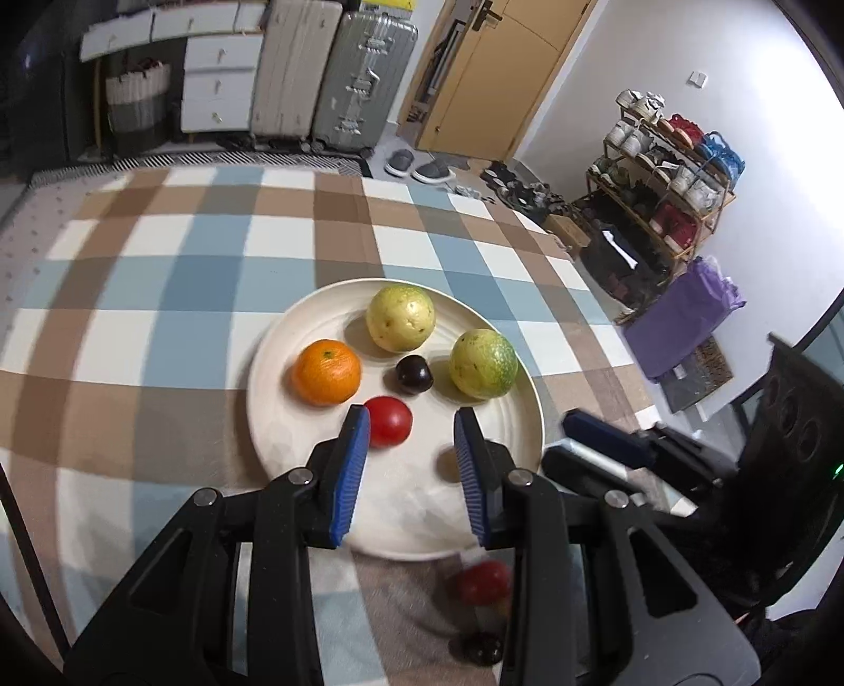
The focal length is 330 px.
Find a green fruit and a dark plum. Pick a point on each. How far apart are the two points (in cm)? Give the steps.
Green fruit: at (483, 364), depth ≈ 20.9 cm
Dark plum: at (415, 373), depth ≈ 21.3 cm
Difference in the image plane ≈ 4.5 cm
Depth difference = 21.3 - 20.9 = 0.4 cm
Distance = sqrt(difference in the image plane^2 + depth difference^2) = sqrt(4.5^2 + 0.4^2) = 4.5 cm
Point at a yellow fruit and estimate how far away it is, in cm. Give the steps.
Pixel: (401, 318)
Opposite edges: (389, 284), (411, 351)
Size in pixels = sqrt((411 - 389)^2 + (351 - 284)^2) = 71 px
True size ≈ 4.7 cm
Depth = focal length * true size / size in pixels = 330 * 4.7 / 71 = 21.8 cm
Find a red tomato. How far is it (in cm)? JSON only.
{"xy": [388, 421], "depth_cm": 17.8}
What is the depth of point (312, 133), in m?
1.32
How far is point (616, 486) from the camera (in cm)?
10.9
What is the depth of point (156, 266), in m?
0.21
